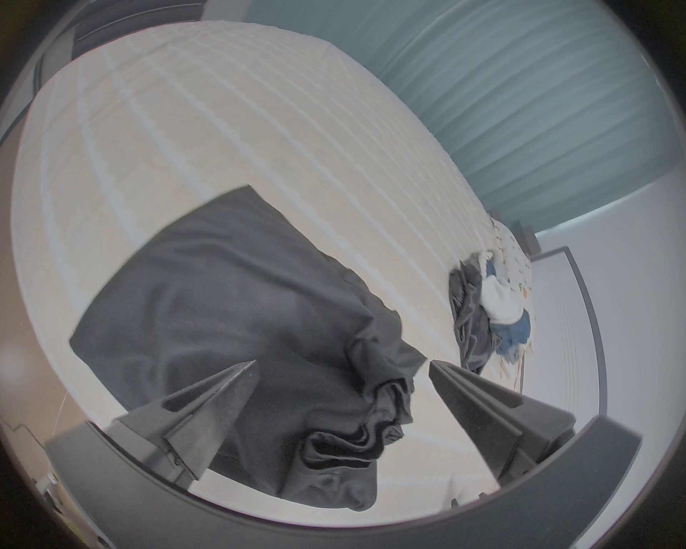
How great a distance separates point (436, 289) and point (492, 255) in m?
0.330

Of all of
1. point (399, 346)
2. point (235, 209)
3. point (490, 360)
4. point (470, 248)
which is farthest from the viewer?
point (470, 248)

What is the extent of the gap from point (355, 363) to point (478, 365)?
0.315 m

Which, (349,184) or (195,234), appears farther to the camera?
(349,184)

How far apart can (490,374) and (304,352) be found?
562 millimetres

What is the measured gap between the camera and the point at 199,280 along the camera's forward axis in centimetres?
11.7

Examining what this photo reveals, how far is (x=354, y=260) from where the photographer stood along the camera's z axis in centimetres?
22.9

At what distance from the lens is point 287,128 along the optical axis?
230 mm

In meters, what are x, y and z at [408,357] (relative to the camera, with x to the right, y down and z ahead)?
(0.082, 0.104, 0.212)

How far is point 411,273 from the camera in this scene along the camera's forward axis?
28.6cm

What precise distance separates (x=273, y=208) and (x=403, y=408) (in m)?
0.259

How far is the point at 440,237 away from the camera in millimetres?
397

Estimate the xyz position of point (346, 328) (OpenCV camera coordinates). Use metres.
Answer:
(0.004, 0.051, 0.173)

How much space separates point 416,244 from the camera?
0.320m

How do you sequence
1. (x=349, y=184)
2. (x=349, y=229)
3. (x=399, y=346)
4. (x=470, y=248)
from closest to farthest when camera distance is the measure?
(x=399, y=346), (x=349, y=229), (x=349, y=184), (x=470, y=248)

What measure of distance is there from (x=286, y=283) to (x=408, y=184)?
37.2 centimetres

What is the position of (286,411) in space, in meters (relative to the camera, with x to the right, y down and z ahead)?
(-0.044, 0.106, 0.121)

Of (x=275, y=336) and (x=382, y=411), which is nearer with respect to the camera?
(x=275, y=336)

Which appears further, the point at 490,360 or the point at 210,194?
the point at 490,360

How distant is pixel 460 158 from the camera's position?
1076mm

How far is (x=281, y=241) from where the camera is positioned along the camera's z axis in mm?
163

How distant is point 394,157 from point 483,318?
16.54 inches

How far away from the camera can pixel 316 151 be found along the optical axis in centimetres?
24.9
